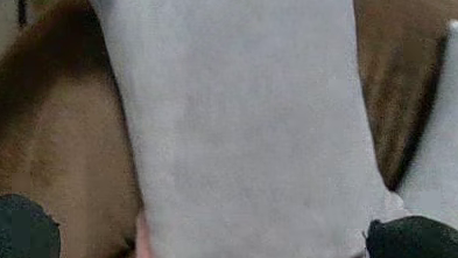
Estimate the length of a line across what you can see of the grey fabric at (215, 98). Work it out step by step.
Real span ≈ 23.3 cm
Endpoints: (127, 116), (357, 71)
Span in pixels = √((357 - 127)² + (116 - 71)²) = 234 px
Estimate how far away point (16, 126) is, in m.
0.47
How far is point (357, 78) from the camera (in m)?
0.48
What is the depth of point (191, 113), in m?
0.44
